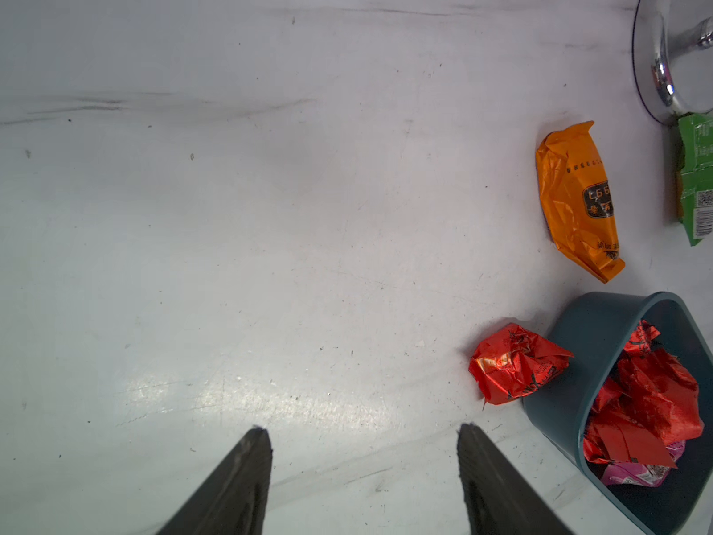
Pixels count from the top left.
Q1. Relative to the hand, does the red sachet near <517, 361> fall on the left or right? Tell me briefly.
A1. Right!

Q2. Before approaching the pink sachet near <621, 472>, how far must I move horizontally and vertically to be lined up? A rough figure will do. Answer in a sentence.
A2. Translate 0.28 m right and 0.23 m down.

Q3. Say the move that gets the fingers lined up with the orange sachet near <571, 171>. A rough figure will do. Answer in a sentence.
A3. Adjust 0.19 m right and 0.04 m up.

Q4. Camera distance of the red sachet near <517, 361>? A rough figure will do. Tell me briefly.
A4. Approximately 0.25 m.

Q5. How much more forward travel do the fingers need to be level with the orange sachet near <571, 171>? A rough figure will do. Answer in a sentence.
A5. It's 0.19 m.

Q6. Determine the axial distance between the fingertips and the pink sachet near <621, 472>. A rough figure will do. Tell me briefly.
A6. 0.12 m or so.

